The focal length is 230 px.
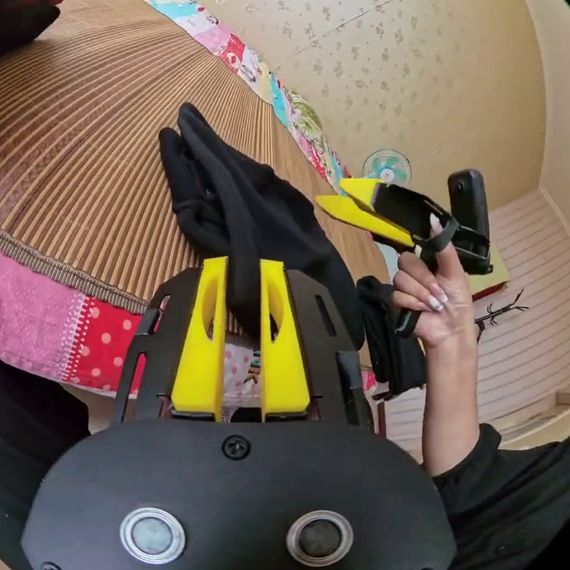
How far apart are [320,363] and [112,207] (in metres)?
0.242

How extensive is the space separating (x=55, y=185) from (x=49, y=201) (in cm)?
2.1

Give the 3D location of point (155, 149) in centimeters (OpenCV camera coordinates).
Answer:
(-17.7, -19.1, 25.8)

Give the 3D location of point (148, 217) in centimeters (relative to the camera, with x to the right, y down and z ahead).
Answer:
(-15.3, -7.5, 22.6)

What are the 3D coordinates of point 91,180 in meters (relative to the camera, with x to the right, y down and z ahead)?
(-0.201, -0.109, 0.173)

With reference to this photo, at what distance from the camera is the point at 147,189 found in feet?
0.769

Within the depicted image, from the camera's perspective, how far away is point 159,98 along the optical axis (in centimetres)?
28.9

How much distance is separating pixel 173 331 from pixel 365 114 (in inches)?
82.68

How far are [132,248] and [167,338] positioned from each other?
177 millimetres

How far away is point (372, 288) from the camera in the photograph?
0.846 m

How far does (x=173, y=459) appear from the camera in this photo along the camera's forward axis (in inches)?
1.67

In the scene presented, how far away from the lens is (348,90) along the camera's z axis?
134.4 cm

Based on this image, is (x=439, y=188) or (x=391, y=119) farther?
(x=439, y=188)

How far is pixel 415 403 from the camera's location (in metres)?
2.545

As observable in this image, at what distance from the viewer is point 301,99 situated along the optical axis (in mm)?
1287

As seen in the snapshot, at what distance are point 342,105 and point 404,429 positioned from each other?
3.502 meters

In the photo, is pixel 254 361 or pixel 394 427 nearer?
pixel 254 361

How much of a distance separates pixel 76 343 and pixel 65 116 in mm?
262

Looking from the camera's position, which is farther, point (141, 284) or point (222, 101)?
point (222, 101)

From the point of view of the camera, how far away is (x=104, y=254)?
172 millimetres

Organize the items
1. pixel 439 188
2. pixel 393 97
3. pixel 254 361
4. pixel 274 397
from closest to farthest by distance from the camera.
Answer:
pixel 274 397 → pixel 254 361 → pixel 393 97 → pixel 439 188

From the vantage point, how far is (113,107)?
20.5 cm

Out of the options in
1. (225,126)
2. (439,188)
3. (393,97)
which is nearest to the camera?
(225,126)
